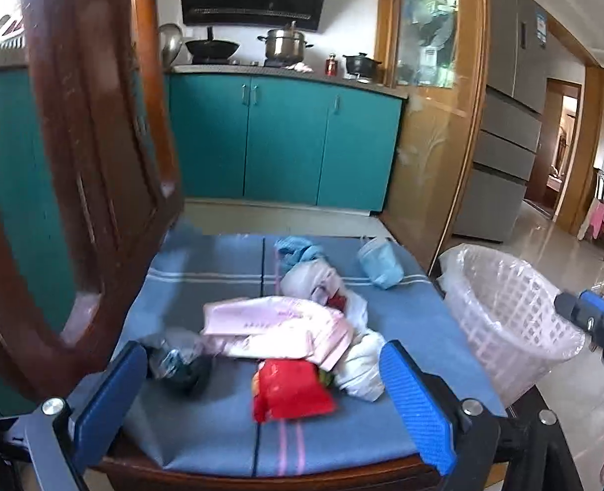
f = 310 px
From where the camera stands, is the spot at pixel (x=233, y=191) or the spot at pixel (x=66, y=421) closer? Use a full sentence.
The nearer to the camera, of the spot at pixel (x=233, y=191) and the spot at pixel (x=66, y=421), is the spot at pixel (x=66, y=421).
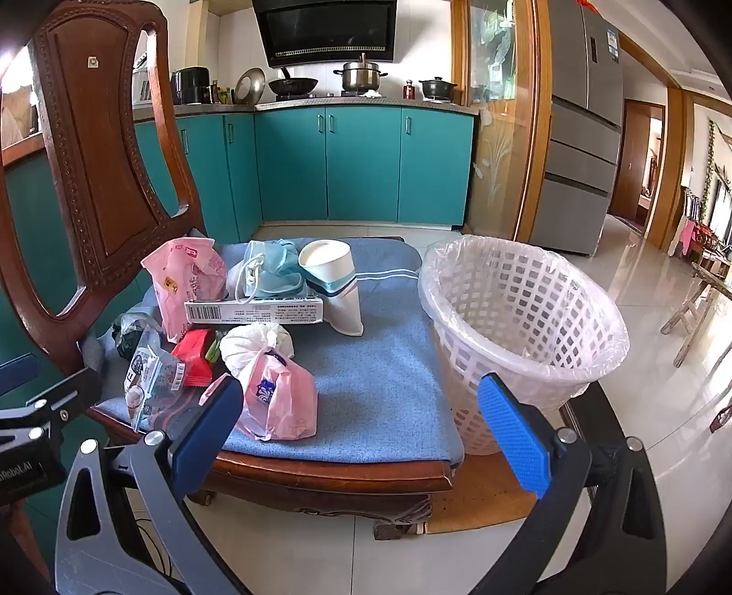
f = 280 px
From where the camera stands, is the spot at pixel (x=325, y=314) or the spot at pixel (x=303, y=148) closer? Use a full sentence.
The nearer to the camera, of the spot at pixel (x=325, y=314) and the spot at pixel (x=303, y=148), is the spot at pixel (x=325, y=314).
